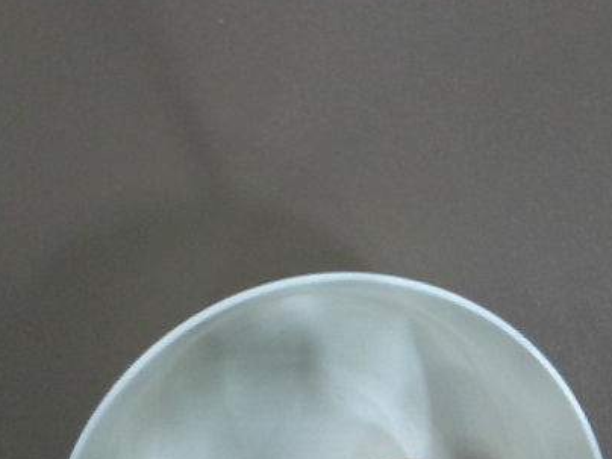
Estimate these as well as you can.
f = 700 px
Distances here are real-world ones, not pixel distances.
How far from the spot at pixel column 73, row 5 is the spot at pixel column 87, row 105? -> 2.5 centimetres
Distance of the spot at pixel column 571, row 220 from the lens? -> 19.5 centimetres
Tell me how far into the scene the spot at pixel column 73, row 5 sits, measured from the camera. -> 17.5 centimetres
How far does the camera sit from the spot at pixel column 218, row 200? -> 18.4 centimetres
